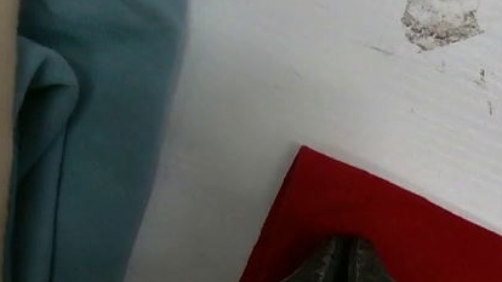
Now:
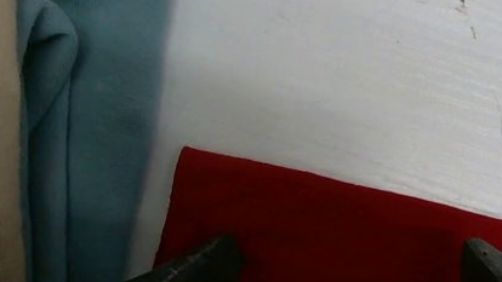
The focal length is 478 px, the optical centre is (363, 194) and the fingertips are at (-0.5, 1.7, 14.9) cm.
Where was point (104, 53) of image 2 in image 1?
[106, 101]
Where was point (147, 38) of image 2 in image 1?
[153, 87]
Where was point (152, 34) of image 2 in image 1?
[158, 84]
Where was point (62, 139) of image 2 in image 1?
[52, 190]
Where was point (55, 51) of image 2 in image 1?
[53, 100]
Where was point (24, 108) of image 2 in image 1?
[16, 161]
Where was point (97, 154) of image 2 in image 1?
[89, 206]
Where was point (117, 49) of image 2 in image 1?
[119, 96]
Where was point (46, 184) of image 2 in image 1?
[32, 234]
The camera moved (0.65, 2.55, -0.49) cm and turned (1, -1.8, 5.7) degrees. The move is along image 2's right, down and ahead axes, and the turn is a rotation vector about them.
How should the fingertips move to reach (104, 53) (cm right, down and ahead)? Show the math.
Match in image 1: (106, 101)
Lens distortion: small
Corrected for the turn = (106, 101) rotated by (-1, 1.8, -5.7) degrees = (118, 136)
Disparity in y = 136 - 53 = 83 px
Pixels from centre = 136 - 194 = -58 px
Depth = (focal length * move down - pixels from centre * move ahead) / disparity = (478 * 2.55 - (-58) * (-0.49)) / 83 = (1218.9 - 28.42) / 83 = 1190.48 / 83 = 14.3 cm
Right of the camera = (x - centre x) * depth / focal length = (104 - 363) * 14.3 / 478 = -7.7 cm
Down from the camera = (y - centre y) * depth / focal length = (53 - 194) * 14.3 / 478 = -4.2 cm
From the fingertips = (right, down, depth) - fingertips = (-7.7, -4.2, 14.3) - (-0.5, 1.7, 14.9) = (-7.2, -5.9, -0.6) cm
Would closing now pinch that exact spot? no
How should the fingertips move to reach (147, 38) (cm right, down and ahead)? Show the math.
Match in image 1: (153, 87)
Lens distortion: small
Corrected for the turn = (153, 87) rotated by (-1, 1.8, -5.7) degrees = (162, 117)
Disparity in y = 117 - 38 = 79 px
Pixels from centre = 117 - 194 = -77 px
Depth = (focal length * move down - pixels from centre * move ahead) / disparity = (478 * 2.55 - (-77) * (-0.49)) / 79 = (1218.9 - 37.73) / 79 = 1181.17 / 79 = 15.0 cm
Right of the camera = (x - centre x) * depth / focal length = (147 - 363) * 15.0 / 478 = -6.8 cm
Down from the camera = (y - centre y) * depth / focal length = (38 - 194) * 15.0 / 478 = -4.9 cm
From the fingertips = (right, down, depth) - fingertips = (-6.8, -4.9, 15.0) - (-0.5, 1.7, 14.9) = (-6.3, -6.6, 0.1) cm
Would closing now pinch that exact spot? no
